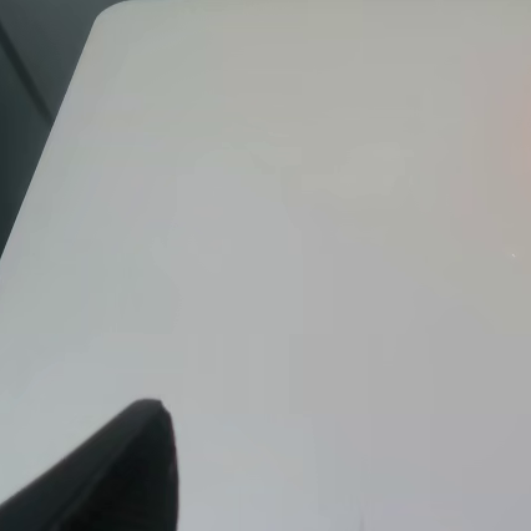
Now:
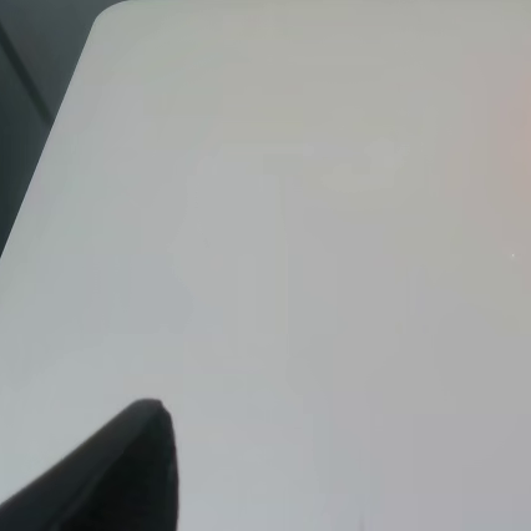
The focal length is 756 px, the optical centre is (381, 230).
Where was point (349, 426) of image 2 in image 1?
[349, 427]
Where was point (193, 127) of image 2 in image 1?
[193, 127]
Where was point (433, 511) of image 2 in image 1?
[432, 512]
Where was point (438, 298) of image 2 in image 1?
[437, 298]
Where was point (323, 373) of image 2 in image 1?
[322, 373]
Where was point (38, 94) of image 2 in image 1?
[38, 94]
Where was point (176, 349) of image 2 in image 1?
[175, 350]
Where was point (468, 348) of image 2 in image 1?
[467, 348]
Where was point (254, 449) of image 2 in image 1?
[254, 450]
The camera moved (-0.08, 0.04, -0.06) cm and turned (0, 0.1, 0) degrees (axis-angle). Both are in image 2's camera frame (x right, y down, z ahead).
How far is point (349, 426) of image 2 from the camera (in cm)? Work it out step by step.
Match in image 1: (349, 427)
Lens distortion: small
Without the rotation = (349, 427) rotated by (0, -0.1, 0) degrees = (348, 427)
Parallax in x = 348 - 349 = -1 px, too small to triangulate
Depth by eye ~ 39.2 cm
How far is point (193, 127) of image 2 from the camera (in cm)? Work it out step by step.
Match in image 1: (193, 127)
Lens distortion: small
Without the rotation = (193, 127) rotated by (0, -0.1, 0) degrees = (192, 127)
Parallax in x = 192 - 193 = -1 px, too small to triangulate
Depth by eye ~ 55.1 cm
